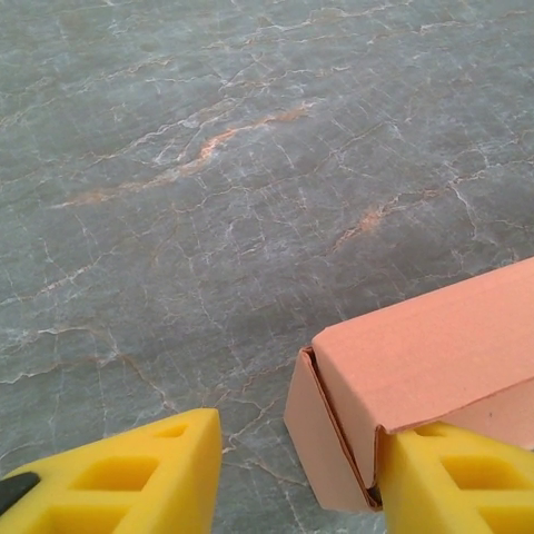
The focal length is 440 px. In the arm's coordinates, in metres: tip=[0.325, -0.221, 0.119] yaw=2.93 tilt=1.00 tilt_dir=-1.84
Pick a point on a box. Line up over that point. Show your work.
Box: at (526, 350)
Spot straight below the gripper: (279, 482)
Offset right in the image ~ 0.047 m
Offset up in the image ~ 0.014 m
Image right, in the arm's axes = (cos(yaw), sin(yaw)) = (cos(2.93), sin(2.93)) = (-0.978, 0.210)
Image up, in the arm's axes = (-sin(yaw), cos(yaw)) = (-0.210, -0.978)
Move = offset right * image right + offset up * image up = 0.047 * (-0.978, 0.210) + 0.014 * (-0.210, -0.978) = (-0.049, -0.004) m
Goal = tip + move = (0.325, -0.221) + (-0.049, -0.004) = (0.276, -0.225) m
Distance to move = sqrt((-0.049)**2 + (-0.004)**2) = 0.049 m
Lined up to begin with (within 0.02 m)? 0.049 >= 0.02, so no
